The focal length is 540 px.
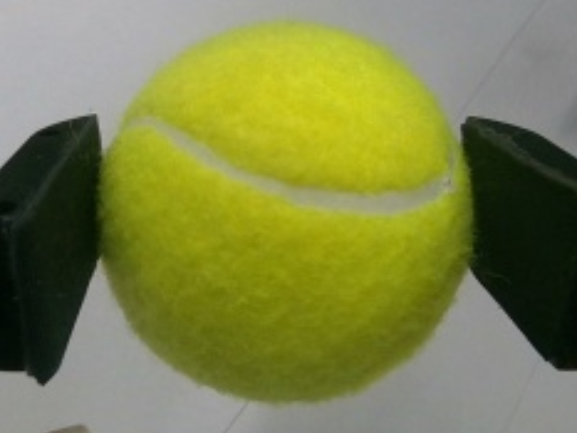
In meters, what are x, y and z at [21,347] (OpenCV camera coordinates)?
(-0.038, 0.019, 0.074)

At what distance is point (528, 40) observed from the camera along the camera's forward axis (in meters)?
0.371

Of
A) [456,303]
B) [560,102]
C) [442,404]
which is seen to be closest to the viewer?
[442,404]

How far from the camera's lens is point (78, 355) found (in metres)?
0.228

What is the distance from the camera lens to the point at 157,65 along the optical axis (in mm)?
325

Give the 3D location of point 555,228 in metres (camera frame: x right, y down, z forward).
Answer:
(0.038, 0.002, 0.081)

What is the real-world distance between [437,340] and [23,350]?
0.209m

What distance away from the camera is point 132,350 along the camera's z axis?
232 mm

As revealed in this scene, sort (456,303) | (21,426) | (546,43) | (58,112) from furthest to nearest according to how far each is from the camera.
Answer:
(546,43), (58,112), (456,303), (21,426)

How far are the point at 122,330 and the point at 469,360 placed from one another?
0.155 metres

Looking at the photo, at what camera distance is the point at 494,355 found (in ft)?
0.821

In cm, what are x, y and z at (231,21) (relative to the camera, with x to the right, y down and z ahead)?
(-3.9, -13.1, 35.4)

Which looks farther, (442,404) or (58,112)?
(58,112)

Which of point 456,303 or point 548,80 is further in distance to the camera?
point 548,80

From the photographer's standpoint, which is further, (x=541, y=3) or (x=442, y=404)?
(x=541, y=3)

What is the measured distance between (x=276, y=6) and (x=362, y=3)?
0.202 feet

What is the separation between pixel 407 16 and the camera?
37.4cm

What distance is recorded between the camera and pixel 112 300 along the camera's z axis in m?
0.243

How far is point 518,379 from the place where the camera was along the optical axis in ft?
0.806

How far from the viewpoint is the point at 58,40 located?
1.082 feet

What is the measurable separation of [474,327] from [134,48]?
253mm

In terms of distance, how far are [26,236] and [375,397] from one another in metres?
0.195

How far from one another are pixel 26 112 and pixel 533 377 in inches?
11.57
